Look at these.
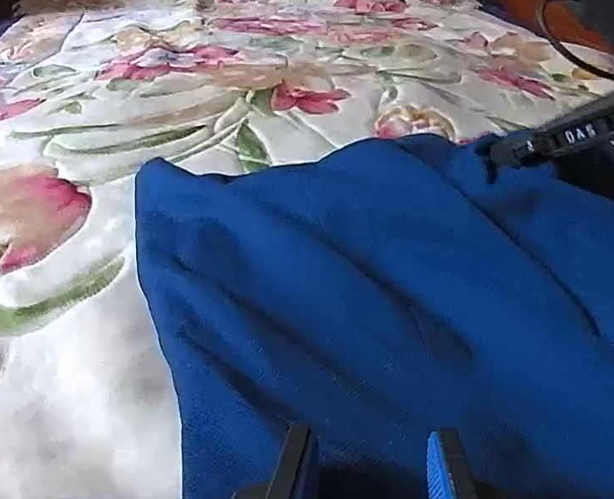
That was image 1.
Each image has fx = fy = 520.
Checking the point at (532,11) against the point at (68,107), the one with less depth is the point at (68,107).
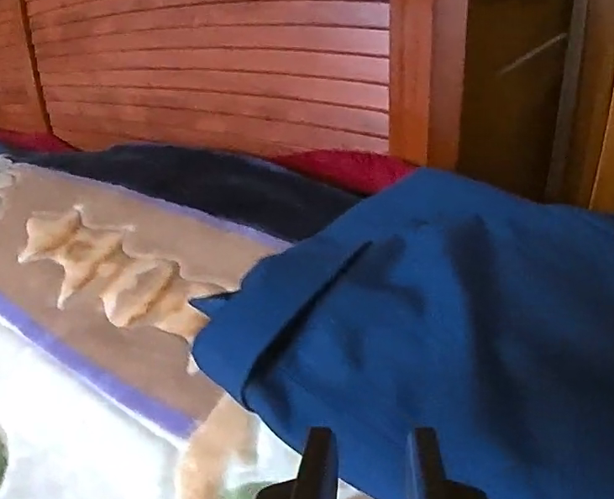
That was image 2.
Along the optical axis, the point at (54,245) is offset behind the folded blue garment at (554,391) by twenty-one centimetres.
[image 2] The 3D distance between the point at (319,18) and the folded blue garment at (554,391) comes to thirty-six centimetres.
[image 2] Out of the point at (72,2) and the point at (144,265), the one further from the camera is the point at (72,2).
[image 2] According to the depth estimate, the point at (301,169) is forty-six centimetres from the camera.
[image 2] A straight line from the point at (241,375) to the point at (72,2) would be sixty-two centimetres long.
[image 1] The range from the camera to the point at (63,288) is twenty-seven centimetres.
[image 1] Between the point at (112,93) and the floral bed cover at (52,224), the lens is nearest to the floral bed cover at (52,224).
